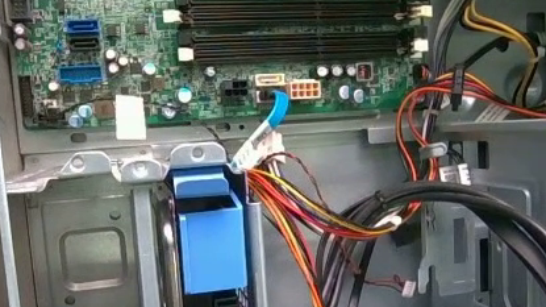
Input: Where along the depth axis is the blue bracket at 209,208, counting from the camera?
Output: approximately 6.7 inches
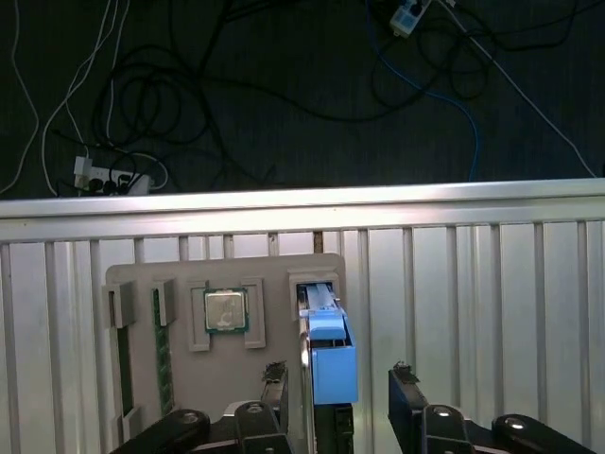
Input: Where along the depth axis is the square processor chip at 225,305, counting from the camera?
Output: approximately 12.2 inches
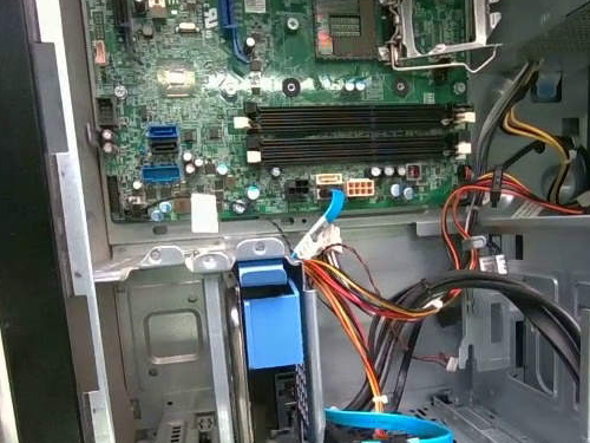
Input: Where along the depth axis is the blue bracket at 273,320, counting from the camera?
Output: approximately 6.9 inches
